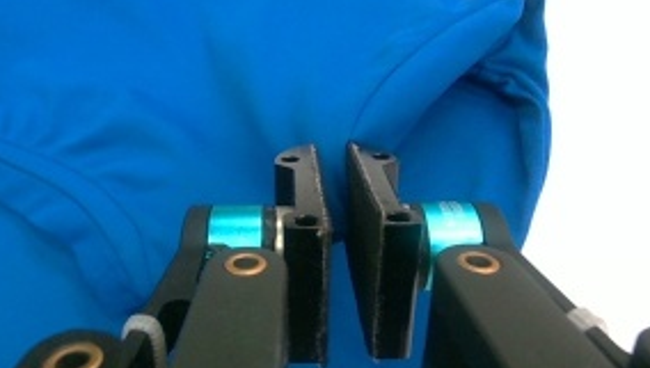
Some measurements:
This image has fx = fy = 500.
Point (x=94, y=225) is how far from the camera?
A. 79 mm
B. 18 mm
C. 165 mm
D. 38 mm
C.
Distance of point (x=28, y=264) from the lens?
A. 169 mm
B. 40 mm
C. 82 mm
A.
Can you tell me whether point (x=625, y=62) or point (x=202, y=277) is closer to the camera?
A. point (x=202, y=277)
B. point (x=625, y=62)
A.
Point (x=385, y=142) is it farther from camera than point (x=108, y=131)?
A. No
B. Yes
A.
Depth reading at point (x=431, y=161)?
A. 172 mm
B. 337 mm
A.
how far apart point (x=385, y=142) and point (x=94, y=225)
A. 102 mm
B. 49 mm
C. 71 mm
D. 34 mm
A.
